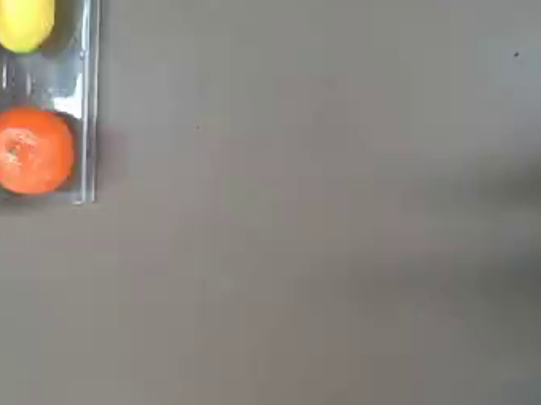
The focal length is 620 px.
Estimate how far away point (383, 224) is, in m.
0.587
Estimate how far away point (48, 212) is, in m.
0.596
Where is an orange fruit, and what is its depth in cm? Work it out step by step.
Location: (31, 150)
Edges: (28, 109), (28, 193)
Apparent size = 193 - 109 = 84 px
True size: about 7.0 cm
Distance = focal length * true size / apparent size = 620 * 7.0 / 84 = 51.7 cm
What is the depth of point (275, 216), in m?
0.589
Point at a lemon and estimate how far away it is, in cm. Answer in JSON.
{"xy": [21, 0], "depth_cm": 48.5}
